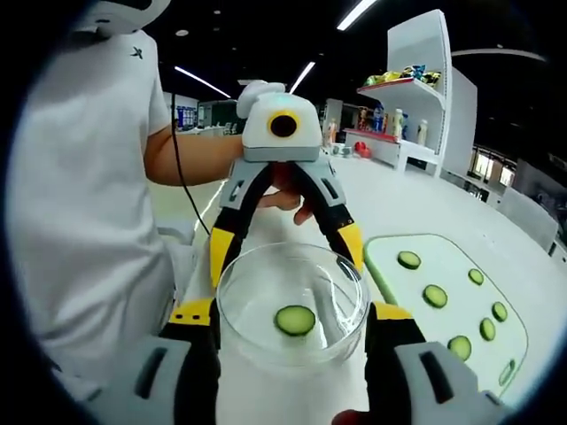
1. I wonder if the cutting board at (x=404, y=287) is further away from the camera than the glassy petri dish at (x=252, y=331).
yes
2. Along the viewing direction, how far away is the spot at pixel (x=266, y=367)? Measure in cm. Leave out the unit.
9
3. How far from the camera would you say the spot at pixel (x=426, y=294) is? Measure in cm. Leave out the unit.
15
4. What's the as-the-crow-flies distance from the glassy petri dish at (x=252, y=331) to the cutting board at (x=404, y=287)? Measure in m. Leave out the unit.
0.15
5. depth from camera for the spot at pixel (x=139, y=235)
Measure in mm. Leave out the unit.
161
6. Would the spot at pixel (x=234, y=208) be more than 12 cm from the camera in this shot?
yes
